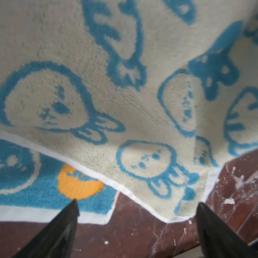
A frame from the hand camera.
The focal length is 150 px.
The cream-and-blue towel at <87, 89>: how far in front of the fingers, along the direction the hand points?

That'd be 0.041 meters.

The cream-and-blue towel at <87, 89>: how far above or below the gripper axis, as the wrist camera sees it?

That's 0.065 meters up, gripper frame.

